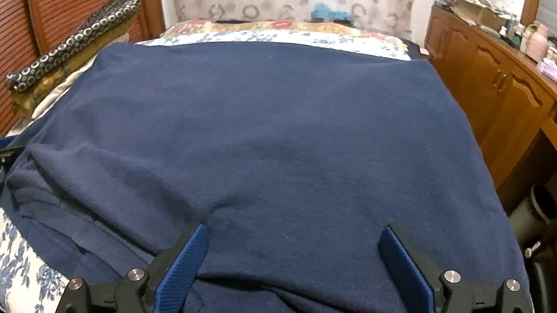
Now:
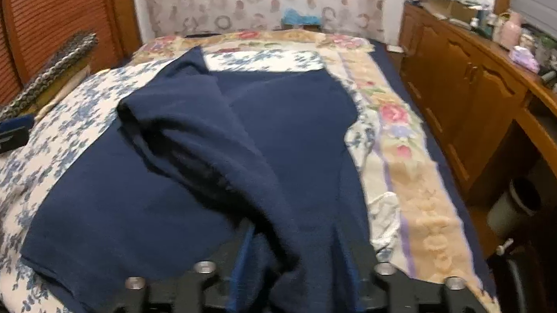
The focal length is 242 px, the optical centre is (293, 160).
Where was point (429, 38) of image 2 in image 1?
[458, 42]
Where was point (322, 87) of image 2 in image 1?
[432, 76]
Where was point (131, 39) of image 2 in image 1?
[155, 21]
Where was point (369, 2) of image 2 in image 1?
[399, 2]
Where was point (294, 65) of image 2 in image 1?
[384, 52]
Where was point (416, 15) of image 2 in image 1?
[445, 19]
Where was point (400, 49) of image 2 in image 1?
[427, 52]
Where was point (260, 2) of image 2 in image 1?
out of view
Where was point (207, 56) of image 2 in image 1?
[281, 32]
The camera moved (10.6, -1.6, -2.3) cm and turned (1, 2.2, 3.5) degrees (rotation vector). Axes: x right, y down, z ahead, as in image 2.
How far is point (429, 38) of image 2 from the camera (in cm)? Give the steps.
Match in image 1: (458, 42)
Lens distortion: too large to triangulate
Depth ≈ 131.8 cm
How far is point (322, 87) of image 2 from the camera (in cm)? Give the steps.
Match in image 1: (432, 76)
Lens distortion: too large to triangulate
Depth ≈ 24.7 cm
